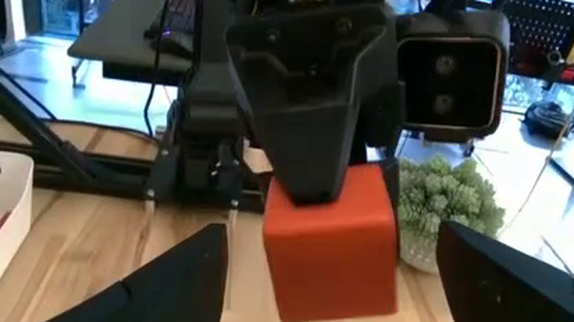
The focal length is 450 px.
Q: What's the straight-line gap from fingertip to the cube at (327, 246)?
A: 0.004 m
